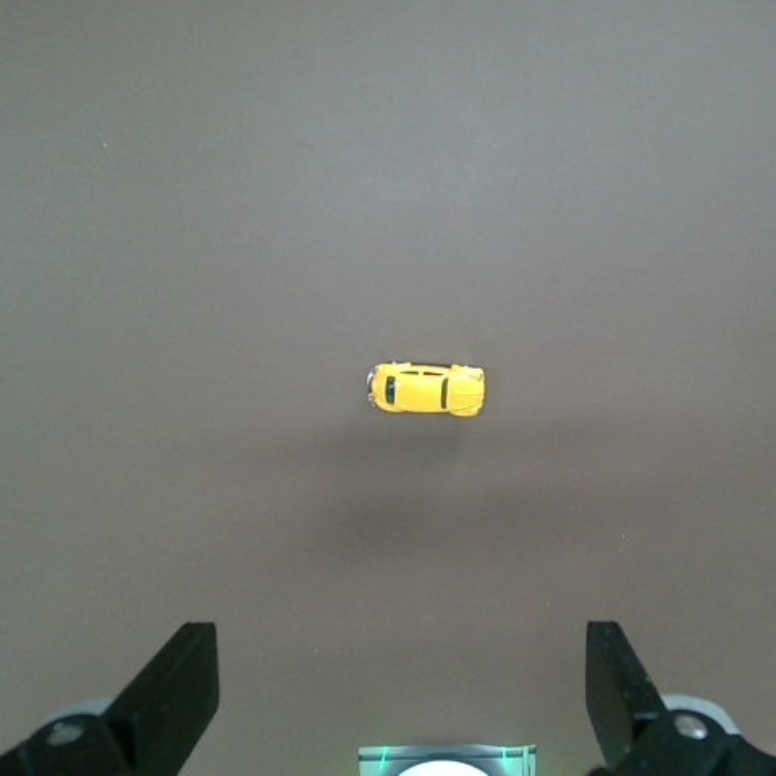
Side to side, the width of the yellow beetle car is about 44 mm.
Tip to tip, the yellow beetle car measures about 109 mm.
